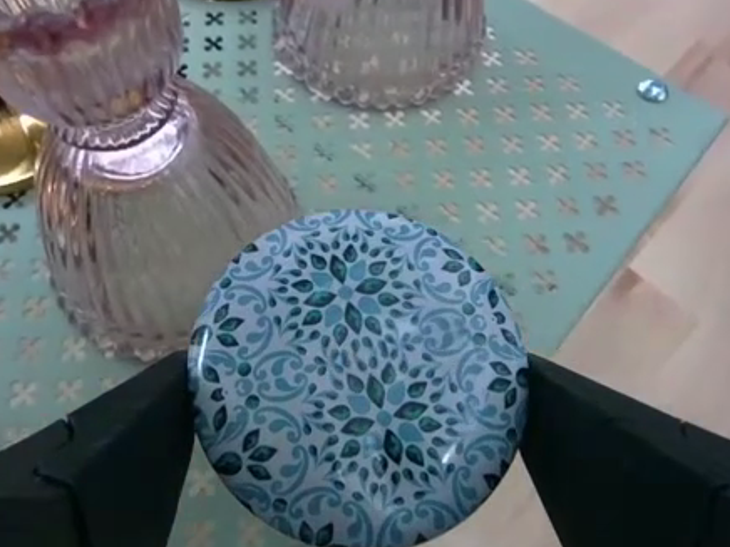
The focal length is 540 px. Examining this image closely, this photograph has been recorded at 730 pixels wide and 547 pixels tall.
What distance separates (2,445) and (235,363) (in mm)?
74

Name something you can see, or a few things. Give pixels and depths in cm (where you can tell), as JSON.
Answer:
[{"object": "pink glass holder", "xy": [128, 209]}, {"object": "green rack", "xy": [570, 126], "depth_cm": 17.2}]

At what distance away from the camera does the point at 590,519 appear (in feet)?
0.273

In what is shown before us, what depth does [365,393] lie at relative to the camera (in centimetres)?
9.6

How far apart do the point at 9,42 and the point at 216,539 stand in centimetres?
10.6

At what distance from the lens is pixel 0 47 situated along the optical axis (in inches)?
2.81

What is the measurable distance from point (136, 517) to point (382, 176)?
11.3 cm

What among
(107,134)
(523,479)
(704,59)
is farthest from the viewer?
(704,59)

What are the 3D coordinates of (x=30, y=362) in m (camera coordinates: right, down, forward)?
(-0.085, 0.023, 0.129)

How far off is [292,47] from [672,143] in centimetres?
11.9

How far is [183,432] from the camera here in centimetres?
9.0

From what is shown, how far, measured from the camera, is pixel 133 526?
0.234 ft

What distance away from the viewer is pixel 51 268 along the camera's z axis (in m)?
0.132

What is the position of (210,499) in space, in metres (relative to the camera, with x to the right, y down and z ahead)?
(-0.036, 0.053, 0.122)

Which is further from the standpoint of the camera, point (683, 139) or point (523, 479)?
point (523, 479)

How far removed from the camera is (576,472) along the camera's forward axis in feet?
0.282

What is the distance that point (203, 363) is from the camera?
9.4 cm

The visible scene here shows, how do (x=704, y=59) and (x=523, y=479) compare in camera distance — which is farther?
(x=704, y=59)
